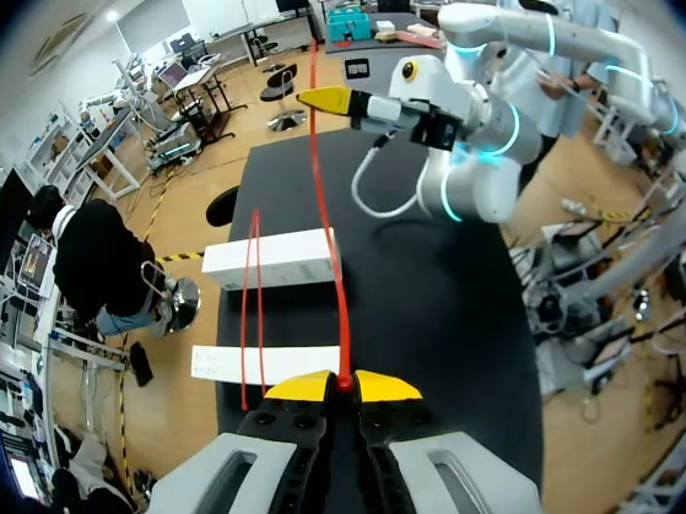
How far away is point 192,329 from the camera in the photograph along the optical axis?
4.593ft

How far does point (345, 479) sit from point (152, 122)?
10.104ft

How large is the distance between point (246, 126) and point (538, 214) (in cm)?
272.4

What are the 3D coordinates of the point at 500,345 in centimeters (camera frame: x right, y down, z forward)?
(31.7, 17.8, 43.5)

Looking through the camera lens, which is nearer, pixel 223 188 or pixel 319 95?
pixel 319 95

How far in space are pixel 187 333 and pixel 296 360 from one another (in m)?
1.403

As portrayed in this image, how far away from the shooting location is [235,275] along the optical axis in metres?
0.500

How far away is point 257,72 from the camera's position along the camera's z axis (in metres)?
3.107

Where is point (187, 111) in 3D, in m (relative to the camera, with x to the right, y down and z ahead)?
(-1.600, -1.499, 2.000)

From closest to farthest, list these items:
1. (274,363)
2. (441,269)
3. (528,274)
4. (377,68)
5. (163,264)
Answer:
(274,363) → (441,269) → (528,274) → (377,68) → (163,264)

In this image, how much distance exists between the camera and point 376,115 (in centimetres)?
22.2

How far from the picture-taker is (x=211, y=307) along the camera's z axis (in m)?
1.461

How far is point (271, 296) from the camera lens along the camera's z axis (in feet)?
1.819

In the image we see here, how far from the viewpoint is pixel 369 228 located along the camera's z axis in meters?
0.603

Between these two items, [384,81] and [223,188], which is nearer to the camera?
[384,81]

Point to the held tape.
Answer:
(322,203)

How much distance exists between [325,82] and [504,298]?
2990 millimetres

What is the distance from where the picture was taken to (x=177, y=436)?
106.4 centimetres
